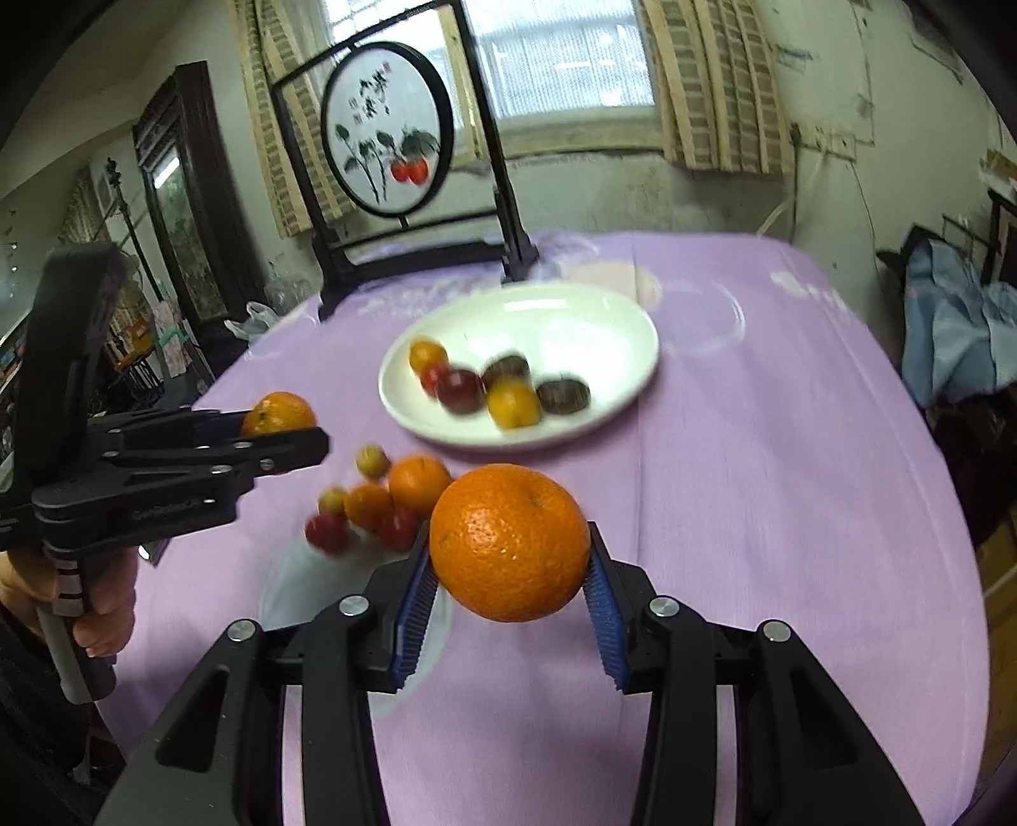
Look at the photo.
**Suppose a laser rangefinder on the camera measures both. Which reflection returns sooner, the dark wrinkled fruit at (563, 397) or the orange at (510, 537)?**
the orange

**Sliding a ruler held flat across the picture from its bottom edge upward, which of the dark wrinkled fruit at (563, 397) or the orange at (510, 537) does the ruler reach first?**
the orange

